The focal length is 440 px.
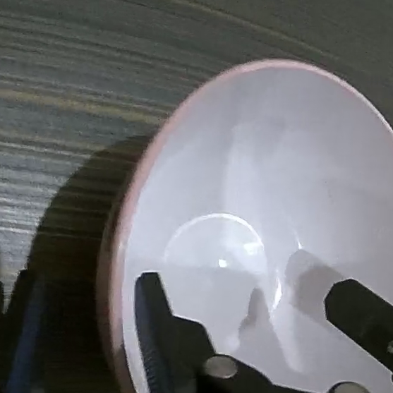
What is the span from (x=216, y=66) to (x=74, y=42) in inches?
2.97

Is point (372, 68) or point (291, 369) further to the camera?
point (372, 68)

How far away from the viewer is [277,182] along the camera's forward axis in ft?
0.614

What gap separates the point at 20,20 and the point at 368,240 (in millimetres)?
188

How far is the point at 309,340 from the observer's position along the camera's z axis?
18.9 centimetres

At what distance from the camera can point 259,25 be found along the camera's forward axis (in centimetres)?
24.5

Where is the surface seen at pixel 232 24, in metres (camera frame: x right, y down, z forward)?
(0.023, -0.094, 0.233)

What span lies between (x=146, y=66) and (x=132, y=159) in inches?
1.84

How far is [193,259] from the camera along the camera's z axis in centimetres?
17.4

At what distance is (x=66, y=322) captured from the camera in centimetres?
16.2

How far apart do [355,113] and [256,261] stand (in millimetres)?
76

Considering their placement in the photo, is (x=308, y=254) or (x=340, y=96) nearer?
(x=340, y=96)

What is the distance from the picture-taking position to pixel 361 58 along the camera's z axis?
11.63 inches

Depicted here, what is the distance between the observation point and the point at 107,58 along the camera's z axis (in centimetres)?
19.0

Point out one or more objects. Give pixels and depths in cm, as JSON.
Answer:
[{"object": "dark striped table", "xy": [66, 11], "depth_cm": 18.2}, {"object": "big pink-rimmed bowl", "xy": [270, 216], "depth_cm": 19.1}]

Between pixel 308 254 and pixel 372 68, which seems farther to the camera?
pixel 372 68

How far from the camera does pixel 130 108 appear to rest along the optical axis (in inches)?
7.54

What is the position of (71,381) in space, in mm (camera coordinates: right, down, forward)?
(-47, 75, 160)
